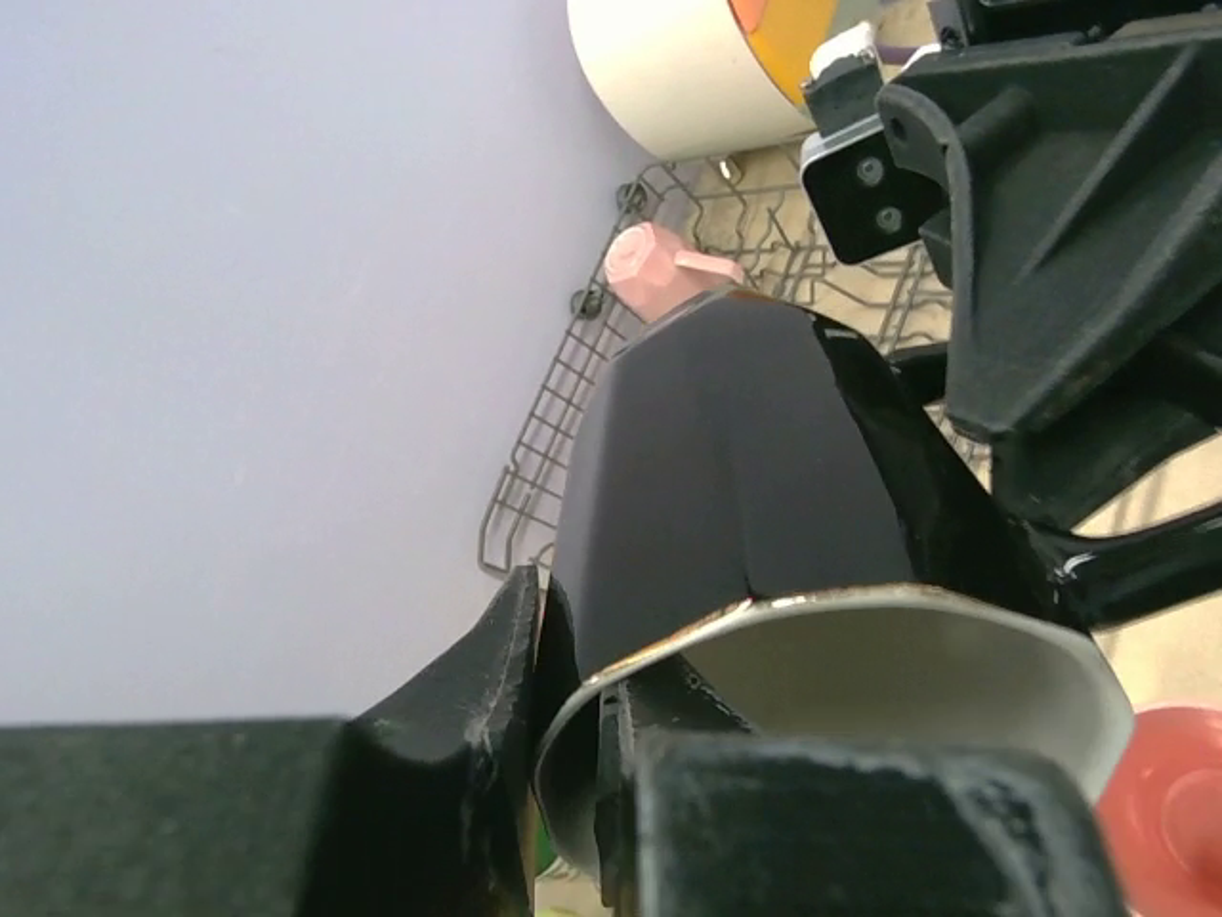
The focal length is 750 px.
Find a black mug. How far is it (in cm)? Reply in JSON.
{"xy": [774, 524], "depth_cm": 10.1}
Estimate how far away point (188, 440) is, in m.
0.530
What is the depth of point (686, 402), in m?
0.130
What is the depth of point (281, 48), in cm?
53.2
